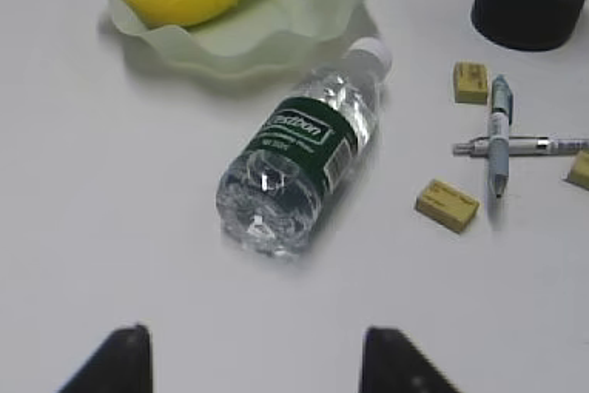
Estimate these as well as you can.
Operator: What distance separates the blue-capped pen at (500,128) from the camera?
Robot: roughly 0.492 meters
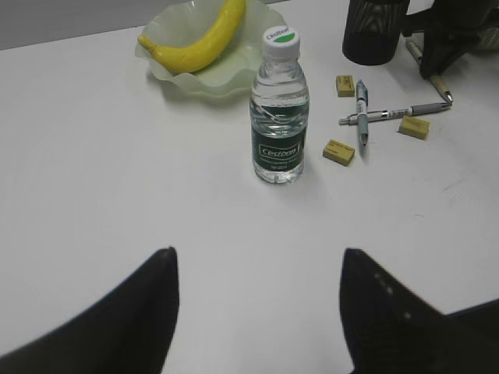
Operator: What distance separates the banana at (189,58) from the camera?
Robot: roughly 0.545 meters
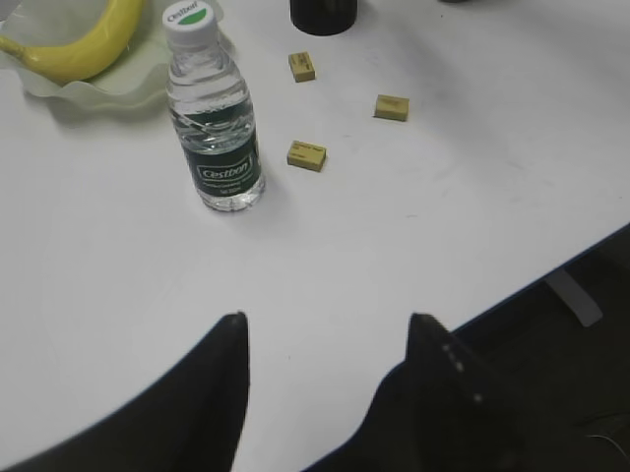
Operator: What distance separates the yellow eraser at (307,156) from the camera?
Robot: roughly 0.436 meters
